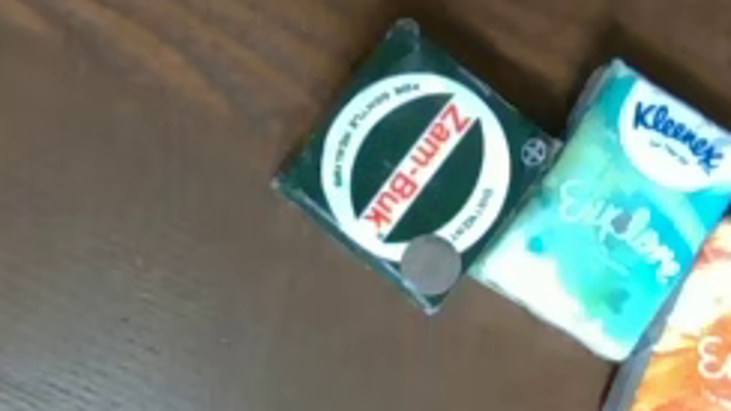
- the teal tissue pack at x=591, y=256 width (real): 4.7 cm
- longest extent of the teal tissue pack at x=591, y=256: 7.3 cm
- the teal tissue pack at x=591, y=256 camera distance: 28.0 cm
